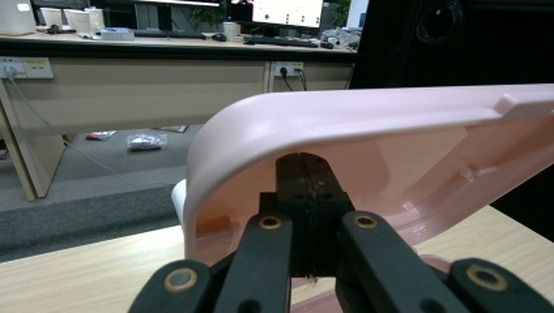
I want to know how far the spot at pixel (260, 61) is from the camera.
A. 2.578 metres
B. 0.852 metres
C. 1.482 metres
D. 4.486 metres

C

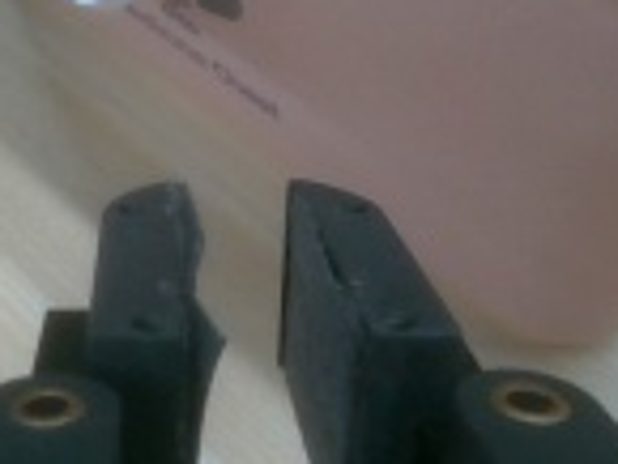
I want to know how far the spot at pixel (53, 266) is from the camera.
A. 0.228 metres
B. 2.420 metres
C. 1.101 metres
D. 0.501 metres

A

